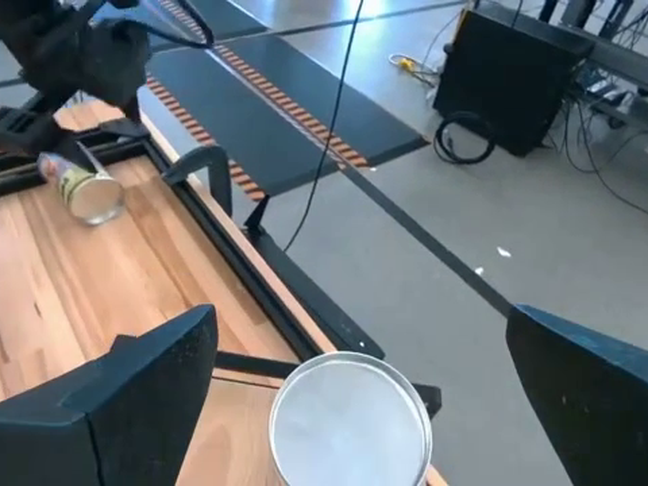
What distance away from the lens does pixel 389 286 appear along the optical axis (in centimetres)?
163.1

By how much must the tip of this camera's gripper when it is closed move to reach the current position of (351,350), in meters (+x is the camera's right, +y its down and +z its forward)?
(0.045, 0.200, 0.790)

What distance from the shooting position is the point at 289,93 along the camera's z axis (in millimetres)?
2493

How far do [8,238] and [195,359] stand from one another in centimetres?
57.5

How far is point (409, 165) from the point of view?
7.081ft

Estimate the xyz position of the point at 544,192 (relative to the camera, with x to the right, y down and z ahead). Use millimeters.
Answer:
(1073, -246, 2127)

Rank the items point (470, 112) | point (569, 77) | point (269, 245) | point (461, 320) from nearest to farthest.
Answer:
point (269, 245) < point (461, 320) < point (569, 77) < point (470, 112)

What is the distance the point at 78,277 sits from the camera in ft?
1.678

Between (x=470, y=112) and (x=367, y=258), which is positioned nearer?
(x=367, y=258)

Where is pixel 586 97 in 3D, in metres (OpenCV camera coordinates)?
(1.361, -0.752, 2.261)

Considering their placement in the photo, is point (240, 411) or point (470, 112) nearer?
point (240, 411)

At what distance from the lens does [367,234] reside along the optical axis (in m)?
1.808

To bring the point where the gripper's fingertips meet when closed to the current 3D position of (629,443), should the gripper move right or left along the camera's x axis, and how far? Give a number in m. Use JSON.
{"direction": "right", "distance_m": 0.039}

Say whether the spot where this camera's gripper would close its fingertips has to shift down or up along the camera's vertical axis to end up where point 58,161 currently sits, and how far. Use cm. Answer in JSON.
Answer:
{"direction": "up", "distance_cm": 9.9}

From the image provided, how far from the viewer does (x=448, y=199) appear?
2018 mm

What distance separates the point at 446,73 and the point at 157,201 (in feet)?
6.815

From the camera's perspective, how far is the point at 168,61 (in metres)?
2.602

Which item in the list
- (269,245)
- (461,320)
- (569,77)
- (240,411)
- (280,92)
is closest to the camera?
(240,411)

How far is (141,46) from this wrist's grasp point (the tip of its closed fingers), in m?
0.388

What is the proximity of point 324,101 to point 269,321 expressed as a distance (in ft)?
7.104

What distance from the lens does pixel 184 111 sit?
2.259 metres

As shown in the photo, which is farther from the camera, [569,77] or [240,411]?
[569,77]

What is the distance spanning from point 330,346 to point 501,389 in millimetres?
1134

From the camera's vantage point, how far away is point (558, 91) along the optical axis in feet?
6.560

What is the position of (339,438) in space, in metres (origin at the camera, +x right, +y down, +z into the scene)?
(0.006, 0.079, 0.178)

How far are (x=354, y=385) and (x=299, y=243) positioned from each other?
1.540 meters

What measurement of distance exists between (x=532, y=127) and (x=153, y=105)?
1913 mm
